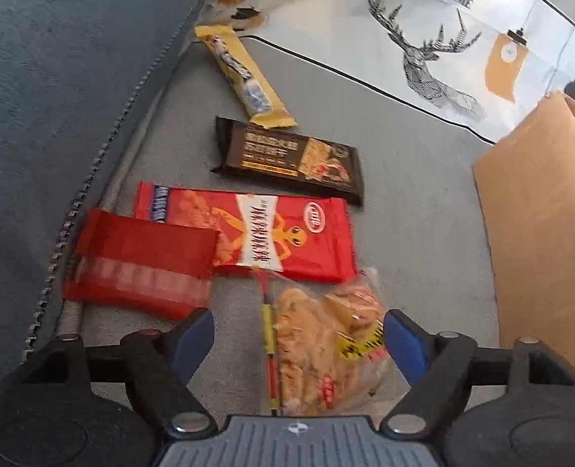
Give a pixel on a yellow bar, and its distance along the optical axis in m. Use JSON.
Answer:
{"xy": [243, 77], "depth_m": 0.267}

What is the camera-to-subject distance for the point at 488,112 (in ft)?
1.363

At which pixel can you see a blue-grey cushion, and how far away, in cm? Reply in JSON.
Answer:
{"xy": [31, 70], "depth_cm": 9.9}

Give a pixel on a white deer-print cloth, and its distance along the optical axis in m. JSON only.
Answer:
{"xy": [437, 46], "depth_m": 0.442}

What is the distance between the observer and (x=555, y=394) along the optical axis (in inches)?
2.30

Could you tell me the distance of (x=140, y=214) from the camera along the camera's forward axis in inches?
8.27

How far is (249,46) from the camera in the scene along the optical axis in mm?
314

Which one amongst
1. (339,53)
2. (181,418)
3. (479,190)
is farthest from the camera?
(339,53)

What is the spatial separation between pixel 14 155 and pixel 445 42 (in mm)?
530

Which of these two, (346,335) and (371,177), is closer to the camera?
(346,335)

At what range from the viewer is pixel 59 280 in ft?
0.538

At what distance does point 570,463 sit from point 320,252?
19.2 cm

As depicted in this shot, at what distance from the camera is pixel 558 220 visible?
0.224 m

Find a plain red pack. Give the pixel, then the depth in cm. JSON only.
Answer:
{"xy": [139, 265], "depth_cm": 18.6}

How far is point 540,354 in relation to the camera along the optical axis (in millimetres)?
77

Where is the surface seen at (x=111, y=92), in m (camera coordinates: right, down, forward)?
(-0.098, -0.077, 0.176)

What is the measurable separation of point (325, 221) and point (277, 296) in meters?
0.069

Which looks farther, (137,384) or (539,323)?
(539,323)

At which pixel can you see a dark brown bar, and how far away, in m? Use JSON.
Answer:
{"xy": [290, 159], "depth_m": 0.253}

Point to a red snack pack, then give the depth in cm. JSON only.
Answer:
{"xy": [263, 233], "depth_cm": 22.5}

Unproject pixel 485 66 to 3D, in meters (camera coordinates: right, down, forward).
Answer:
(0.296, -0.250, 0.452)

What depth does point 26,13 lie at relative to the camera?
3.63 inches

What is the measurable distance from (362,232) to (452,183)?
0.129 meters
